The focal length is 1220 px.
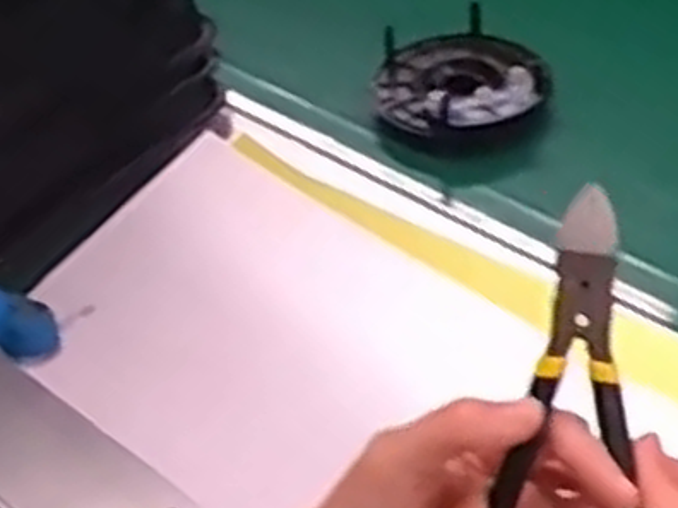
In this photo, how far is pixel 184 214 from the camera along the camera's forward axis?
0.671 meters

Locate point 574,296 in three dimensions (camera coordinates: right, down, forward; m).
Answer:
(0.073, 0.013, 0.380)

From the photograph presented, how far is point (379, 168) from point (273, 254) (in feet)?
0.271

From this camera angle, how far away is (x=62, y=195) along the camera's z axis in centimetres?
66.8

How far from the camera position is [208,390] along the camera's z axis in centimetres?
67.7

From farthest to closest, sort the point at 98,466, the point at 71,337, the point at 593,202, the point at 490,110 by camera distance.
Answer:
the point at 490,110 > the point at 71,337 > the point at 98,466 > the point at 593,202

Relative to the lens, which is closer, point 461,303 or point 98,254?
point 98,254

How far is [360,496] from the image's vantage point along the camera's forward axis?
39.9 centimetres

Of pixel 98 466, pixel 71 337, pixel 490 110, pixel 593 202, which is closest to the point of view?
pixel 593 202

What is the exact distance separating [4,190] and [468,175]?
0.880 feet

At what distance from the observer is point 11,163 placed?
1.996 feet

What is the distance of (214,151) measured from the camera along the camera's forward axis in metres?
0.685

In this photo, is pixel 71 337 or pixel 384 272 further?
pixel 384 272

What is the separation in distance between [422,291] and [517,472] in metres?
0.339

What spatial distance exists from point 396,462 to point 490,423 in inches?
1.36

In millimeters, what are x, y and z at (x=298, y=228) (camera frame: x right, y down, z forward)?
(-23, -15, 706)

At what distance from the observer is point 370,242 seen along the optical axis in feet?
2.370

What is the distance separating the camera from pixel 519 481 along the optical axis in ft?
1.288

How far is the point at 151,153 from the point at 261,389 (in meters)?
0.149

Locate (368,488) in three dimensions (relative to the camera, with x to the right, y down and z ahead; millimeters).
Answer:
(10, 77, 396)

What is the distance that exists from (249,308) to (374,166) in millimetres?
114
